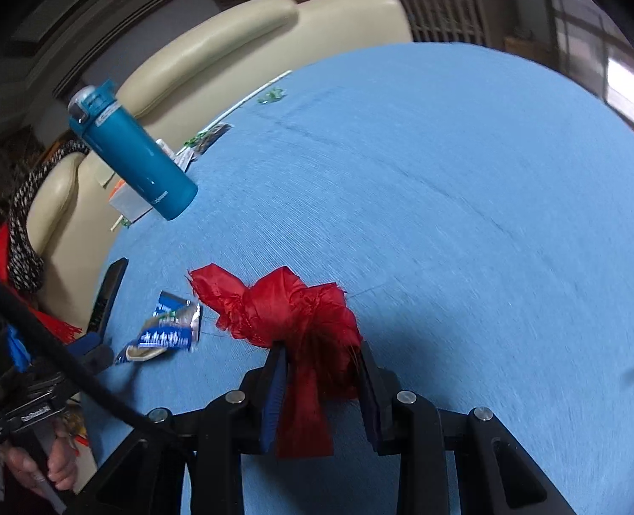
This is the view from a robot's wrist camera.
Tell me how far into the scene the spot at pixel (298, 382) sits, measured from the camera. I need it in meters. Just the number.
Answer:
0.103
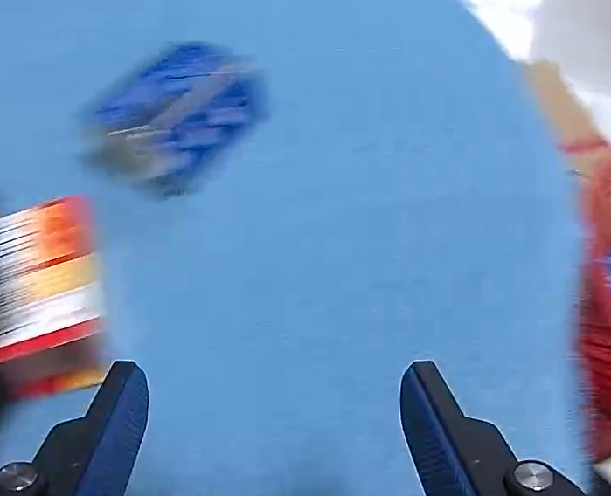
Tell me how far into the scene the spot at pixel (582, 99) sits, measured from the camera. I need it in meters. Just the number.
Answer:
1.245
